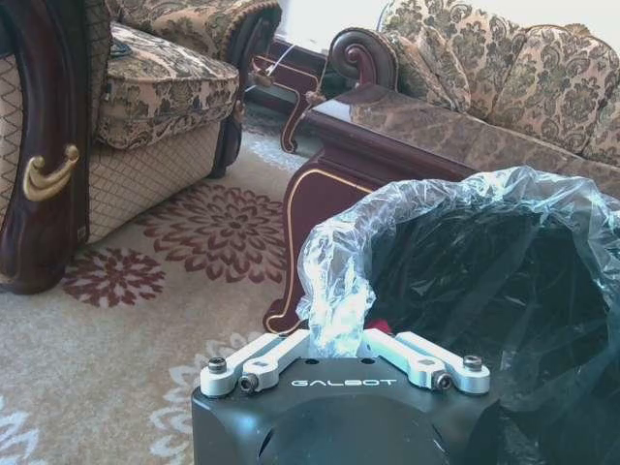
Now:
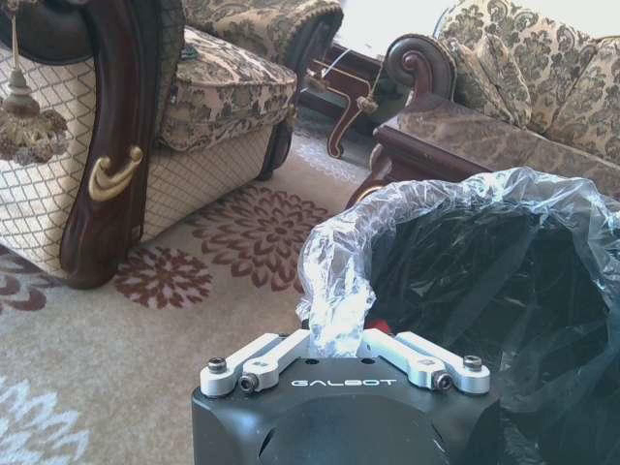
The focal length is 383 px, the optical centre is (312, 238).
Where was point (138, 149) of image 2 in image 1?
[73, 148]
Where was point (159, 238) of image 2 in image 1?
[108, 239]
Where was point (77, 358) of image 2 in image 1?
[24, 361]
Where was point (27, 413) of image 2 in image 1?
out of view
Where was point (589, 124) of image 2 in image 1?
[525, 108]
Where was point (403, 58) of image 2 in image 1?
[346, 51]
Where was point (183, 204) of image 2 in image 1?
[131, 204]
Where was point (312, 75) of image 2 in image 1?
[257, 71]
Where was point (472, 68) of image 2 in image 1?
[412, 58]
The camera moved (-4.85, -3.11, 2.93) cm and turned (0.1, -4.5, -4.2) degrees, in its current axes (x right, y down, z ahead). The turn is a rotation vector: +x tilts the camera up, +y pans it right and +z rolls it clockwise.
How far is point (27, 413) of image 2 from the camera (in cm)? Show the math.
Same point in image 1: out of view, so can't triangulate
Estimated depth ≈ 56.1 cm
